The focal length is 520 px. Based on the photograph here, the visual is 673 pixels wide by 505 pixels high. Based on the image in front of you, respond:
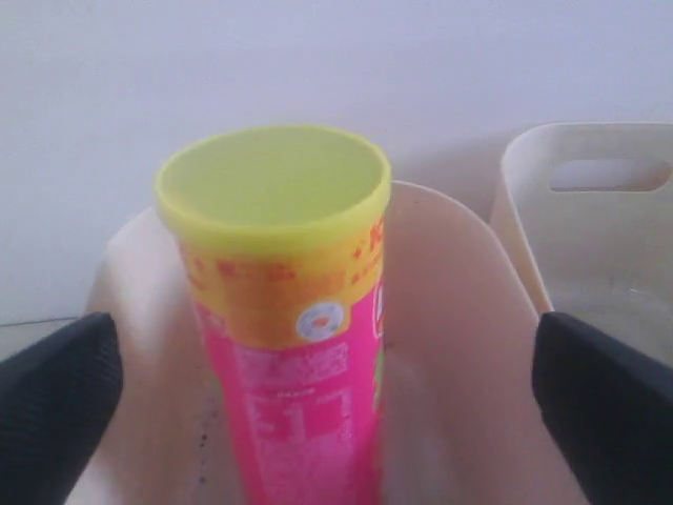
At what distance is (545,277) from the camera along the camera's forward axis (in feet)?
1.264

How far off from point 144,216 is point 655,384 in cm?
21.3

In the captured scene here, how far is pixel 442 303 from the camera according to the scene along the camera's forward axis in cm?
28.0

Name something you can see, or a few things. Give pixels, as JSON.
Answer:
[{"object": "pink tube", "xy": [300, 368]}]

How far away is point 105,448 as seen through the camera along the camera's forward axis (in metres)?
0.199

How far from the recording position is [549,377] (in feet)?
0.379

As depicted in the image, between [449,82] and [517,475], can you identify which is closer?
[517,475]

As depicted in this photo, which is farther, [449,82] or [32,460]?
[449,82]

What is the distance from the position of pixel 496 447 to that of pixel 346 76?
188mm

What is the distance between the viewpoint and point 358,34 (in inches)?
9.64

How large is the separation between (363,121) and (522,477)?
7.27 inches

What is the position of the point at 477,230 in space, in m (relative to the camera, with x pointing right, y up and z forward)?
(0.067, -0.001, 0.242)

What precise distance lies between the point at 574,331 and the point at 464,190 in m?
0.238

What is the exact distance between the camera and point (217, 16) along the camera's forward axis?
9.09 inches

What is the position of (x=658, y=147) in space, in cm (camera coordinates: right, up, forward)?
(20.0, 5.0, 32.3)

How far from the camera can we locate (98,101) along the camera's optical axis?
10.07 inches

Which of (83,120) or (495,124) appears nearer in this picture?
(83,120)

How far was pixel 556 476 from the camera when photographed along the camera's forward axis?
179mm
